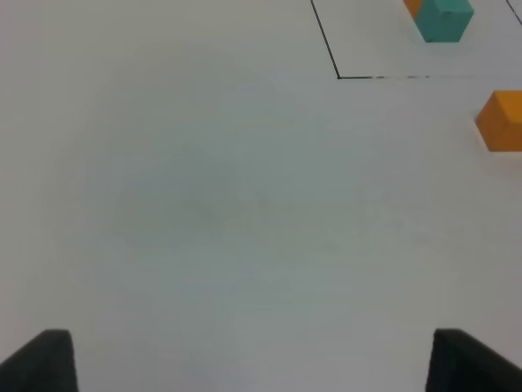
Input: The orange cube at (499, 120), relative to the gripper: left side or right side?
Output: My answer: right.
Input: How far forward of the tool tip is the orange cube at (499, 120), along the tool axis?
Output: 37.2 cm from the fingertips.
